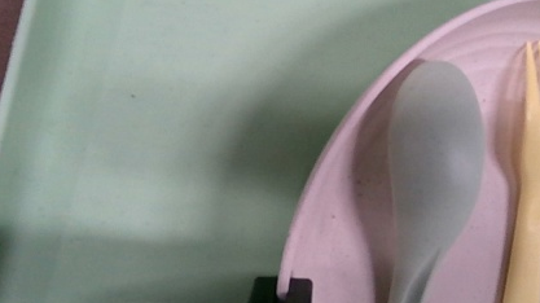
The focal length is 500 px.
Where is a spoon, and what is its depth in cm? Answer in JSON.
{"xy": [434, 145], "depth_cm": 15.4}
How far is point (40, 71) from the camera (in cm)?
14.5
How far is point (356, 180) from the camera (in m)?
0.167
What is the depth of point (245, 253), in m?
0.179
